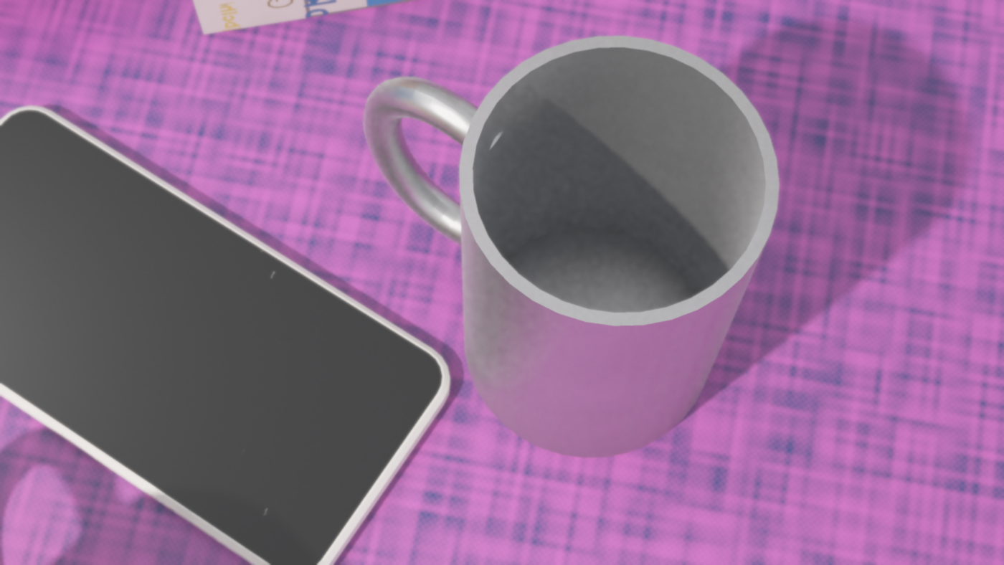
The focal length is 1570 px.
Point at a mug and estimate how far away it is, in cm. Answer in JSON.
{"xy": [592, 226], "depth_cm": 45.7}
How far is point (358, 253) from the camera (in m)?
0.46
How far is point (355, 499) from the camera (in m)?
0.42
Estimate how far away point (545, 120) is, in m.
0.39
